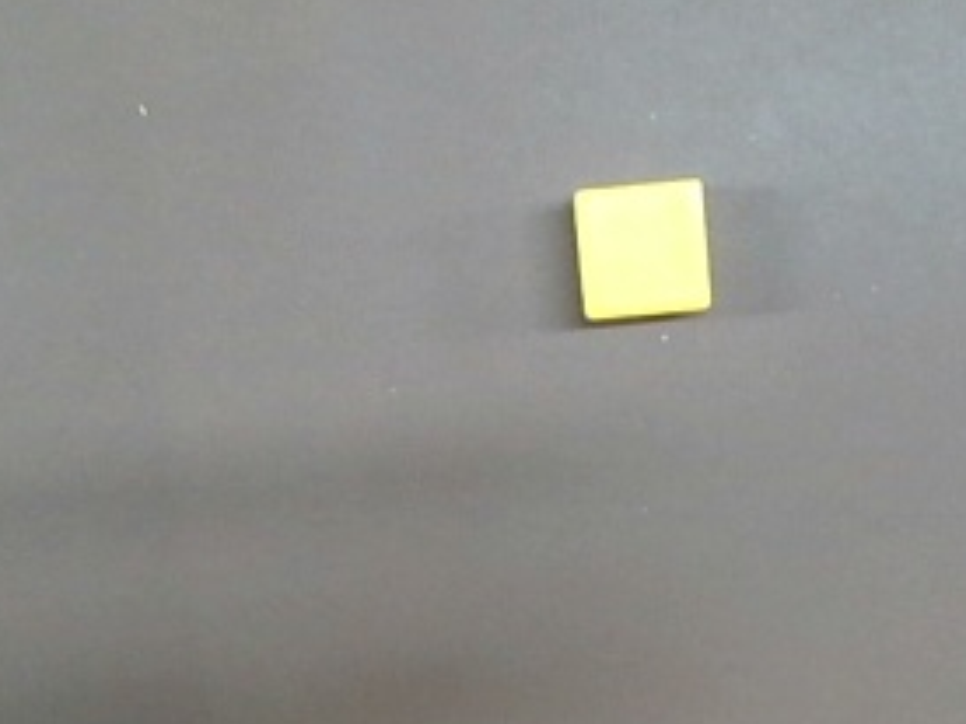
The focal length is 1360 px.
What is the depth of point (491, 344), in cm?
57.9
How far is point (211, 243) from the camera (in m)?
0.57
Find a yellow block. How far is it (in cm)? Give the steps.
Location: (642, 232)
Opposite edges: (637, 183), (648, 315)
Span in pixels = sqrt((648 - 637)^2 + (315 - 183)^2) = 132 px
Real span: about 5.1 cm
Distance = focal length * real span / span in pixels = 1360 * 5.1 / 132 = 52.5 cm
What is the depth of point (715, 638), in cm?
60.6
